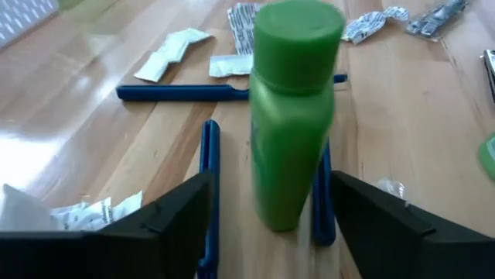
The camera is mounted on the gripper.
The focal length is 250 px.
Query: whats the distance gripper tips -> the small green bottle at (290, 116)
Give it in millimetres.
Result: 53 mm
